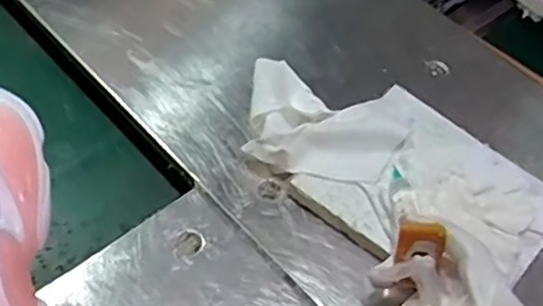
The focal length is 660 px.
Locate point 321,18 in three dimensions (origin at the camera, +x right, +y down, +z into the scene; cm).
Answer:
(4.4, -12.0, 59.1)

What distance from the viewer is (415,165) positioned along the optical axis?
0.473 meters

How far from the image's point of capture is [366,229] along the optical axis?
44.8cm

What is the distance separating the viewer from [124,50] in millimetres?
554

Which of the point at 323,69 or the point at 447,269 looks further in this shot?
the point at 323,69

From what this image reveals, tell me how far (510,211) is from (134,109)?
0.952 feet

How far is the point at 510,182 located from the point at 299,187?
0.505 ft

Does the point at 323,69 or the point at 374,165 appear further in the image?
the point at 323,69

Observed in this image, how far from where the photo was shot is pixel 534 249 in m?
0.449

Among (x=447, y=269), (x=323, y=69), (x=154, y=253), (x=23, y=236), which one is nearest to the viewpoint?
(x=23, y=236)

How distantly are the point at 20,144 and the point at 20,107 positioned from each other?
0.060 feet

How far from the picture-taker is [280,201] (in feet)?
1.554

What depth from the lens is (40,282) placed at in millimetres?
458

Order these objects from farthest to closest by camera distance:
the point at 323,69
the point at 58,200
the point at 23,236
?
the point at 323,69, the point at 58,200, the point at 23,236

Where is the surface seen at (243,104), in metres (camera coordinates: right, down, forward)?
(-0.022, -0.038, 0.521)

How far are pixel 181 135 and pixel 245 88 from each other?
0.068m

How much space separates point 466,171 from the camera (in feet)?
1.559

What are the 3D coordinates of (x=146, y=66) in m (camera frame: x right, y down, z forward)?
(-0.103, -0.071, 0.544)

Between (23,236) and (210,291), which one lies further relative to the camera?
(210,291)

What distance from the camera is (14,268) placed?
1.012 ft

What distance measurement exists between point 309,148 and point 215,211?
8.1 cm

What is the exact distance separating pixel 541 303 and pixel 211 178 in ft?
0.811

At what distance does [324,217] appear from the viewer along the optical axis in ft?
1.520
